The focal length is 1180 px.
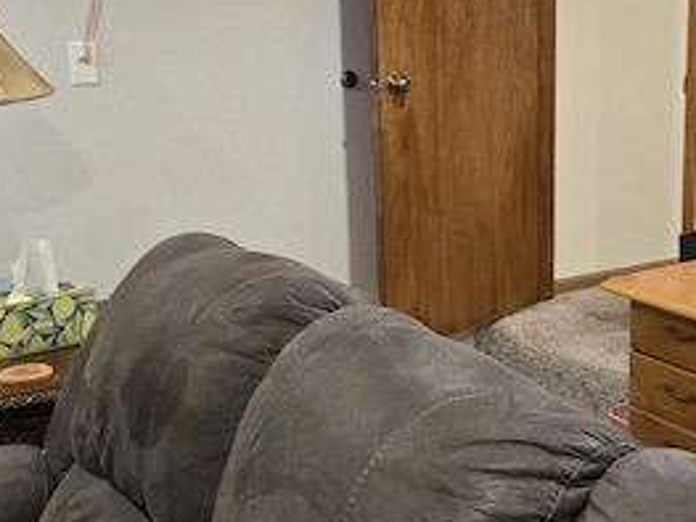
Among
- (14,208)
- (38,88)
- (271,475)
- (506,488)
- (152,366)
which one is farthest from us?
(14,208)

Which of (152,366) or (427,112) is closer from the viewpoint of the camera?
(152,366)

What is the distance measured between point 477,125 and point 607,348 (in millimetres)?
906

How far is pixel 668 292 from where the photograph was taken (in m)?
2.67

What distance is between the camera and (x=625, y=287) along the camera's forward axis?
276 centimetres

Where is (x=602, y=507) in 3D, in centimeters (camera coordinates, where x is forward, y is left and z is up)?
(115, -25, -24)

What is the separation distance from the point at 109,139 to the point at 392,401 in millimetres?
2540

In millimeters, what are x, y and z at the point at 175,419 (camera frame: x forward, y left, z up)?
(1794, 245, -231)

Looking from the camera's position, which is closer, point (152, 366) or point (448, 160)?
point (152, 366)

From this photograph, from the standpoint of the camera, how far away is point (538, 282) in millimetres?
4417

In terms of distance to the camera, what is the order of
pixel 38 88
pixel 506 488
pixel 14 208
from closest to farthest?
pixel 506 488, pixel 38 88, pixel 14 208

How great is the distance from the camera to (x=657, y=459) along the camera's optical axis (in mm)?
1158

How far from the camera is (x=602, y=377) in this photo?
362 centimetres

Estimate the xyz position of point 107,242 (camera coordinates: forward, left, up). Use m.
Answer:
(3.79, 0.72, 0.06)

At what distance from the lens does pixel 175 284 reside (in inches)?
78.3

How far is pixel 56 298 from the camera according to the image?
2716 millimetres

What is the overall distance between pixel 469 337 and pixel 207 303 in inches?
100

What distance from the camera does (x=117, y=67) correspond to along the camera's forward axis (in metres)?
3.71

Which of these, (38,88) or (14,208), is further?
(14,208)

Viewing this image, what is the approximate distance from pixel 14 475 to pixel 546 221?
259 centimetres

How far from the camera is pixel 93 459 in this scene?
6.74 feet

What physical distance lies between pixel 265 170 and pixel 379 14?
645 millimetres

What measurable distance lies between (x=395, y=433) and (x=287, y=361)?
33cm
